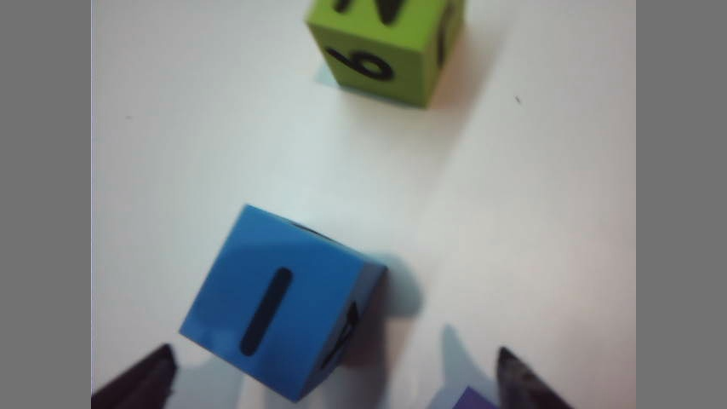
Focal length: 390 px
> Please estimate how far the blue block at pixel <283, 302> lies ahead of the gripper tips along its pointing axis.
1.3 inches
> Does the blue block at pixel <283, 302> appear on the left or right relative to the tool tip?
Left
